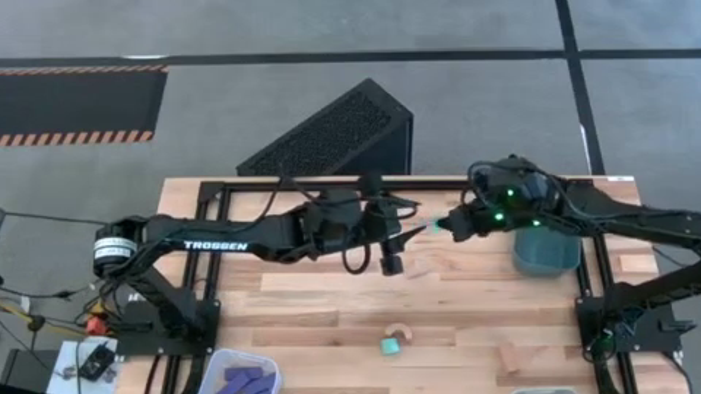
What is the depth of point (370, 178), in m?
0.797
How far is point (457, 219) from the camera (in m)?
0.755
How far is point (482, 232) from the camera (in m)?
0.811
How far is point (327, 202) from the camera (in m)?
0.699
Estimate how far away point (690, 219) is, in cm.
66.2
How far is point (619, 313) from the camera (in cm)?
88.9
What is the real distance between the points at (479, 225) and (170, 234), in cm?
49.2
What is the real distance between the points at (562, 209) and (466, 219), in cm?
14.9
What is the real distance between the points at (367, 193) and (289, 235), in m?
0.160
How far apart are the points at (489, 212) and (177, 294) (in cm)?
60.0
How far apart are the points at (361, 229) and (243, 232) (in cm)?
18.9
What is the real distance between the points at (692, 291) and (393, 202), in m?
0.515
